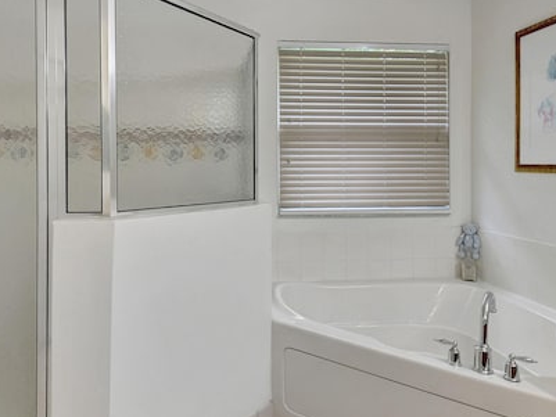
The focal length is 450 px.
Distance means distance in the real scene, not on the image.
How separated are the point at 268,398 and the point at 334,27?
2.20m

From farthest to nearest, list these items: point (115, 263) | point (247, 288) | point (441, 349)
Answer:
1. point (441, 349)
2. point (247, 288)
3. point (115, 263)

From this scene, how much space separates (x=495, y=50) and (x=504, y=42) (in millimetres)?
77

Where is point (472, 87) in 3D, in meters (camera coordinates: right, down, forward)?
(1.23, -0.76, 2.96)

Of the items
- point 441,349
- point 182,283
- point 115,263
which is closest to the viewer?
point 115,263

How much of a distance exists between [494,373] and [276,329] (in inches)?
36.9

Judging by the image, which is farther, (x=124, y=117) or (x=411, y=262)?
(x=411, y=262)

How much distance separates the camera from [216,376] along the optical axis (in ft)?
6.12

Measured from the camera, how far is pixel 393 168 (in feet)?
9.57

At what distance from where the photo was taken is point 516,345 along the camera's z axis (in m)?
2.32

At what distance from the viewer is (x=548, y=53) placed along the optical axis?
2312mm

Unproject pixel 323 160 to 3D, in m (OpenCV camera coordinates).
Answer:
(0.28, -0.30, 2.85)

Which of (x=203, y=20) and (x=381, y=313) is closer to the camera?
(x=203, y=20)

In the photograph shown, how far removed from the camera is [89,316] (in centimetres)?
137

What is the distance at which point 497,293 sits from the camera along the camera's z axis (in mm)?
2584

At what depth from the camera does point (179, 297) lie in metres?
1.66

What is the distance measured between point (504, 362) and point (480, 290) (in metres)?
0.48

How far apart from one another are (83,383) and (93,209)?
21.9 inches

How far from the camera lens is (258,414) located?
211cm

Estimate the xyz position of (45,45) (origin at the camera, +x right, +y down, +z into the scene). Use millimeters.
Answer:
(-786, -550, 1476)

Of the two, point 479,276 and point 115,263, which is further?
point 479,276

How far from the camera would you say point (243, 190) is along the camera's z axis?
2105 millimetres

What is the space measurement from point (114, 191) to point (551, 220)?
6.86 ft
